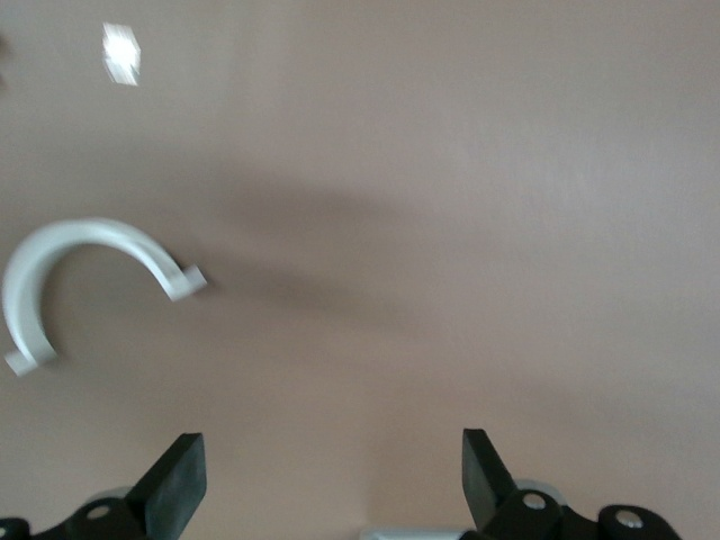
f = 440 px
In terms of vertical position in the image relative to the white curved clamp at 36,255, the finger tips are further down.
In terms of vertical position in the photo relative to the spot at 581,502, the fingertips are further up.
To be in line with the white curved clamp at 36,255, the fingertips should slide 28 cm to the left.
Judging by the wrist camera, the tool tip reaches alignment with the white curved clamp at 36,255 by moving up.
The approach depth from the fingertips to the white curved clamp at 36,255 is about 23 cm.
